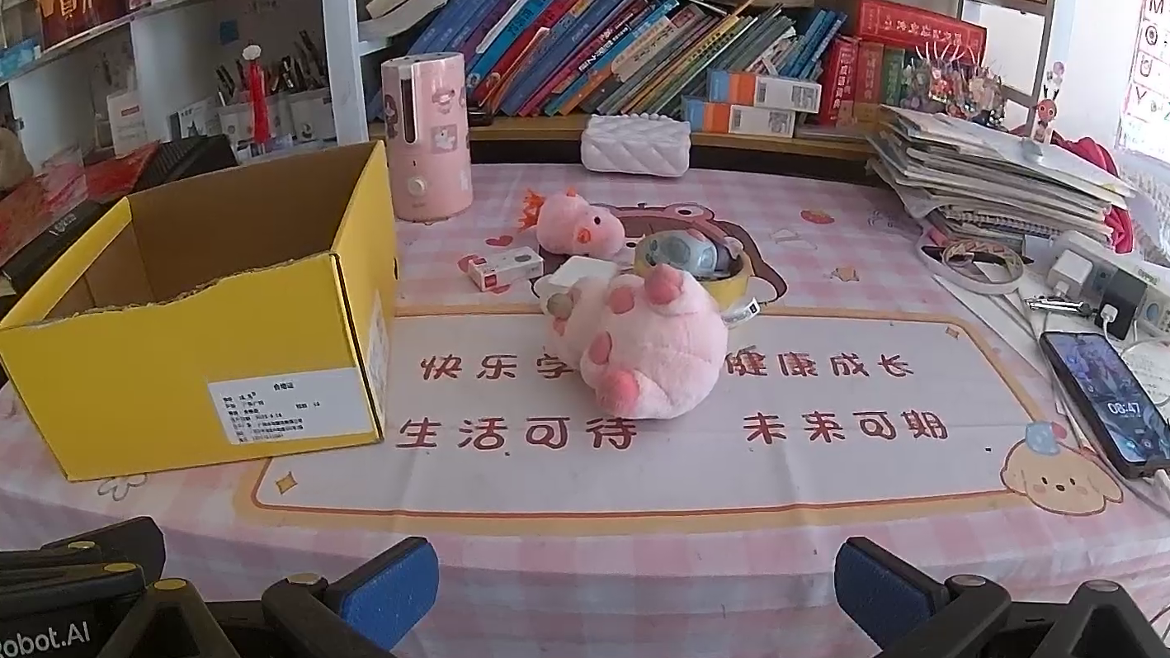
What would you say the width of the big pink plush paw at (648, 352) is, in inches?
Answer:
4.1 in
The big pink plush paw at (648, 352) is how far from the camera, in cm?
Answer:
31.2 cm
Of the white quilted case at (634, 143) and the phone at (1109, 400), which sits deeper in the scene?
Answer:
The white quilted case
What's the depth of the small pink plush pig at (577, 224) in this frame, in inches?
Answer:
18.9 in
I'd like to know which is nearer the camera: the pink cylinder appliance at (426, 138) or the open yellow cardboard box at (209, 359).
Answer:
The open yellow cardboard box
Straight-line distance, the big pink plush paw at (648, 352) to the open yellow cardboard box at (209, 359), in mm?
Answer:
230 mm
